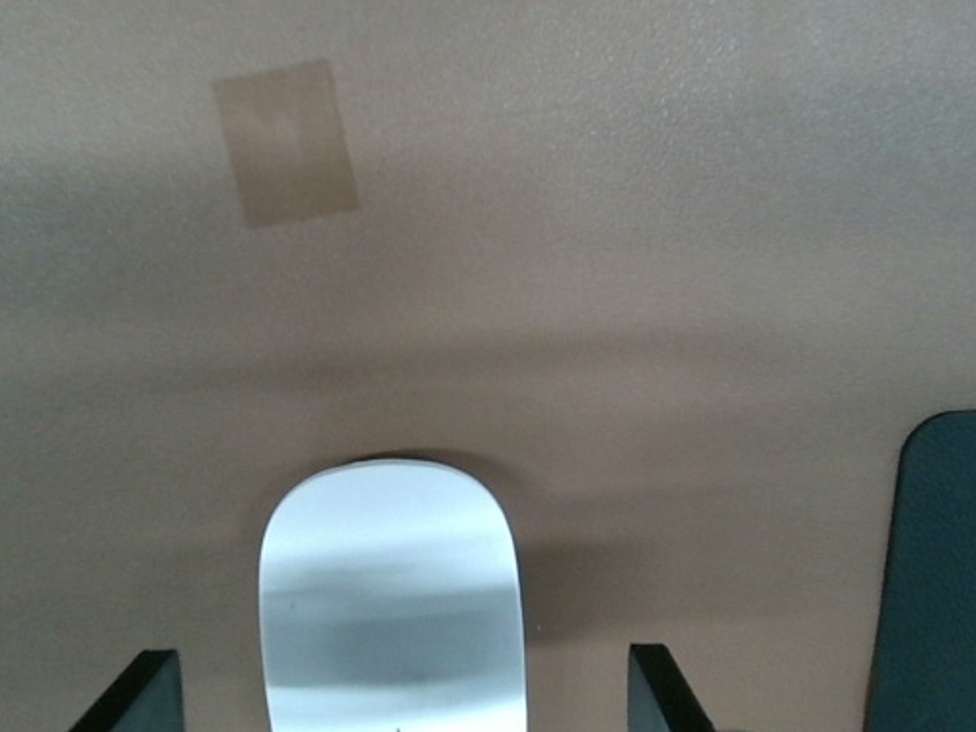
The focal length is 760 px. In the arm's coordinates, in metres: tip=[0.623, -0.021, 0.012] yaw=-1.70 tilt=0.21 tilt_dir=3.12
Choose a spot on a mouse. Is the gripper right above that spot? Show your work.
Mouse: pixel (396, 651)
Going straight down, the gripper lands at: (409, 644)
Gap right in the picture ~ -0.003 m
Gap up in the picture ~ -0.001 m
Picture right, in the arm's axes = (cos(yaw), sin(yaw)) = (cos(-1.70), sin(-1.70)) = (-0.129, -0.992)
Picture up, in the arm's axes = (-sin(yaw), cos(yaw)) = (0.992, -0.129)
Move = gap right * picture right + gap up * picture up = -0.003 * (-0.129, -0.992) + (-0.001) * (0.992, -0.129) = (-0.001, 0.003) m
Goal = tip + move = (0.623, -0.021) + (-0.001, 0.003) = (0.622, -0.018) m
Length of the move = sqrt((-0.001)**2 + 0.003**2) = 0.003 m
Lined up (within 0.02 m)? 0.003 < 0.02, so yes
